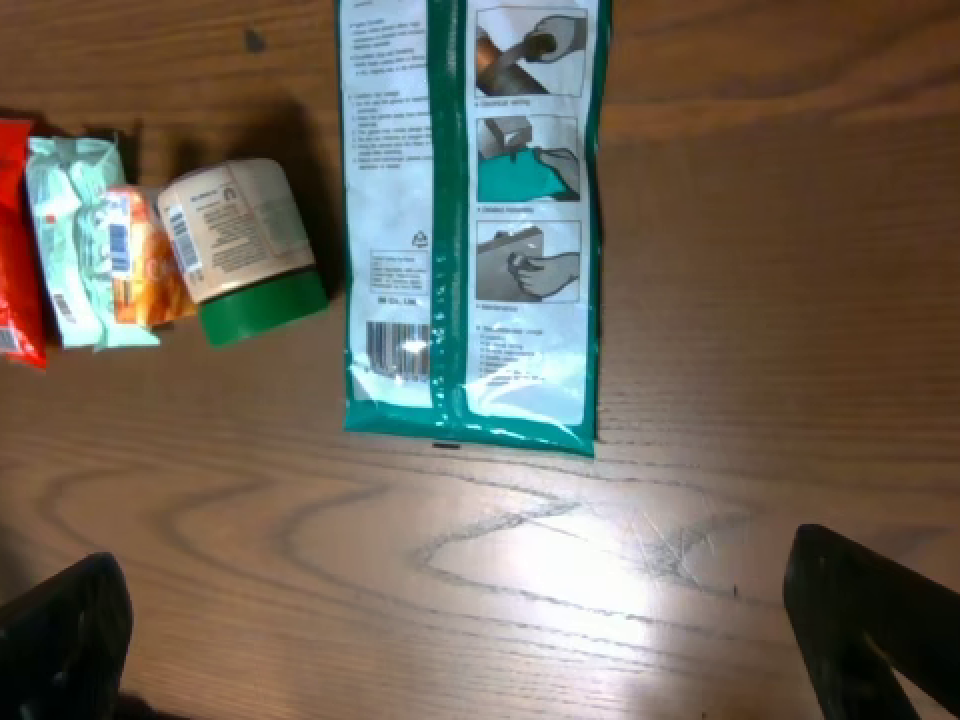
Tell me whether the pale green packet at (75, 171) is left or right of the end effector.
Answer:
left
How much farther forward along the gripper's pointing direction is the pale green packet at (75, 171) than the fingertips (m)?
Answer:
0.317 metres
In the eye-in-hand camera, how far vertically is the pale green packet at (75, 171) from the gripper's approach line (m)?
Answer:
0.013 metres up
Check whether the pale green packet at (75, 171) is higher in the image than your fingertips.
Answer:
yes
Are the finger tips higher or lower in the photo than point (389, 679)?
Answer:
higher
